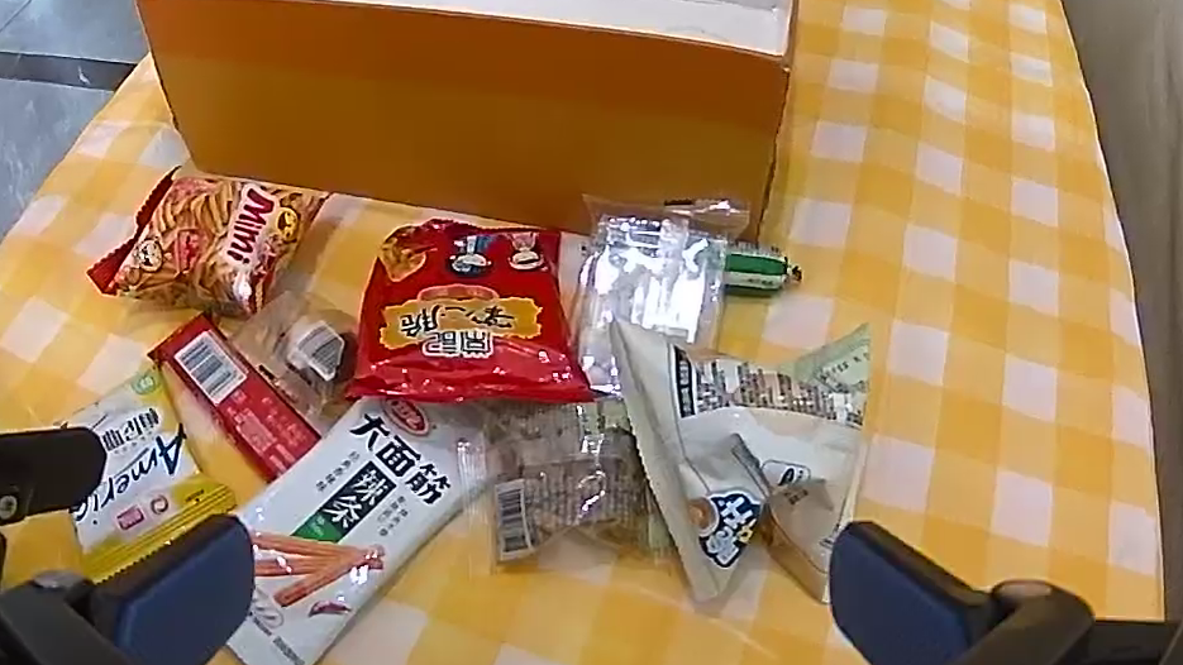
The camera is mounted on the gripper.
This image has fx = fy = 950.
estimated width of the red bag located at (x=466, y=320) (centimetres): 8.1
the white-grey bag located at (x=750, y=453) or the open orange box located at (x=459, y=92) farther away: open orange box
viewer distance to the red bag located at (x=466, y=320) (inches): 14.4
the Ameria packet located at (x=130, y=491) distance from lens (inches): 13.4
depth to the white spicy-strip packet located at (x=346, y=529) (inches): 13.0
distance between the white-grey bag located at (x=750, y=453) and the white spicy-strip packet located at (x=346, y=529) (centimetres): 14.6
